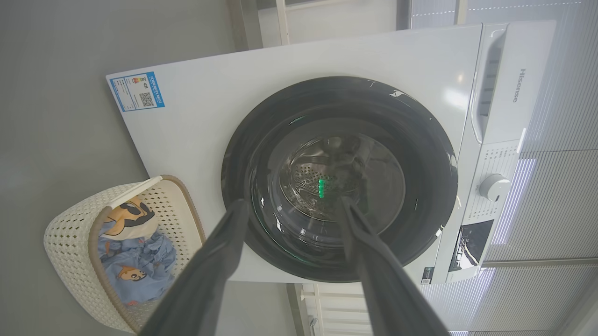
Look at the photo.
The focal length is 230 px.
Estimate the control knob at pixel <494, 186>'s real width, not how big it looks in the image.
Answer: Somewhere near 5.8 cm.
In three-dimensional space, how far apart are the door at pixel <420, 140> and the control knob at pixel <494, 186>?
Answer: I'd say 19.9 cm.
What distance is the door at pixel <420, 140> from the camera at?
Answer: About 41.7 cm.
